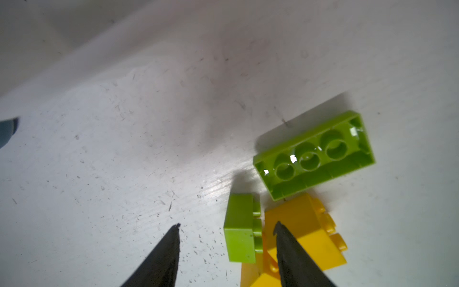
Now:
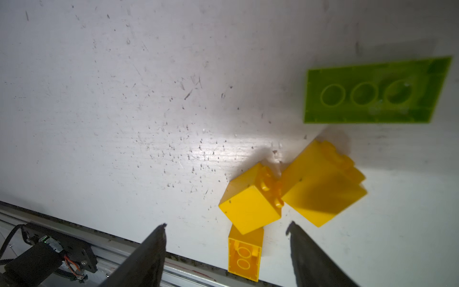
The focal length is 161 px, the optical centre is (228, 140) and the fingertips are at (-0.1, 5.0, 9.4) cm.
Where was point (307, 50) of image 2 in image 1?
[246, 141]
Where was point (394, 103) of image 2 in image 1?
[338, 157]
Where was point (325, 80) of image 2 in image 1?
[272, 164]
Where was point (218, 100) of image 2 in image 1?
[196, 201]
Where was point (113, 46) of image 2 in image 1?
[92, 195]
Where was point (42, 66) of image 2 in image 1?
[42, 231]
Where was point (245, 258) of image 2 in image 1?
out of view
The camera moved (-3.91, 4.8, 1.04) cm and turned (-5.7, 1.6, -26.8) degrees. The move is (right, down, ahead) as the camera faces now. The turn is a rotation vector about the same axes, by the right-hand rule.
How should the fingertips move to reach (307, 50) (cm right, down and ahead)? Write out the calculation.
In image 1: (246, 141)
Lens distortion: small, but non-square pixels can throw off triangulation
Depth by eye ≈ 10.3 cm
Right of the camera ≈ 5.0 cm
Down from the camera ≈ -5.4 cm
Offset = (right, down, depth) − fingertips = (5.0, -5.4, 10.3) − (-0.1, 5.0, 9.4) = (5.1, -10.4, 0.9) cm
Between the fingers? no
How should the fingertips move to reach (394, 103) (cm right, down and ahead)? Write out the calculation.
In image 1: (338, 157)
Lens distortion: small
Without the rotation = (338, 157) rotated by (5.7, -1.6, 26.8) degrees = (315, 186)
Disparity in y = 186 − 103 = 83 px
Pixels from centre = 186 − 140 = 46 px
Depth = (focal length × move down − pixels from centre × move ahead) ÷ disparity = (161 × 4.8 − 46 × 1.04) ÷ 83 = (772.8 − 47.84) ÷ 83 = 724.96 ÷ 83 = 8.7 cm
Right of the camera = (x − centre x) × depth ÷ focal length = (394 − 228) × 8.7 ÷ 161 = 9.0 cm
Down from the camera = (y − centre y) × depth ÷ focal length = (103 − 140) × 8.7 ÷ 161 = -2.0 cm
Offset = (right, down, depth) − fingertips = (9.0, -2.0, 8.7) − (-0.1, 5.0, 9.4) = (9.1, -7.0, -0.7) cm
Between the fingers? no
